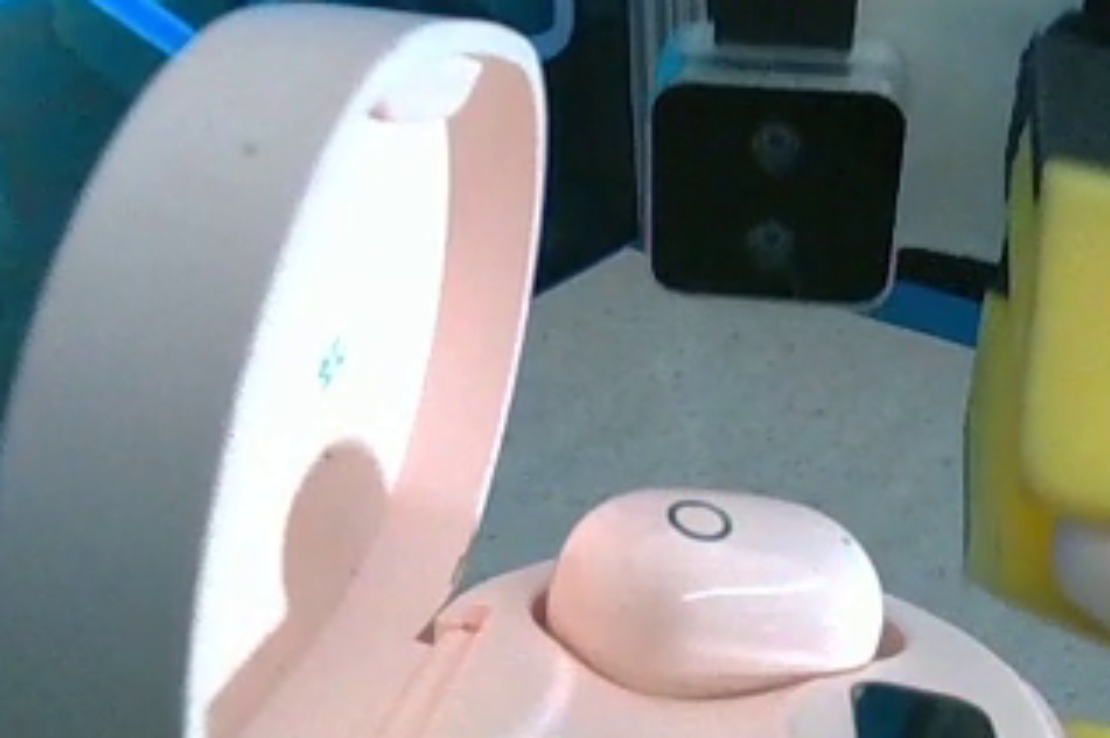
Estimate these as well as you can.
After rotating this photo by 180 degrees, is the pale pink earbud at pixel (x=691, y=592) to the left or right of the lid at pixel (x=169, y=550)? -> left
A person stands opposite the camera, facing it. Is 'reach right from the pale pink earbud at pixel (x=691, y=592)' the right advice for getting the lid at pixel (x=169, y=550)? -> yes
Should the photographer's focus distance for the pale pink earbud at pixel (x=691, y=592) be set farther or nearer compared with that for the lid at pixel (x=169, y=550)? -> farther
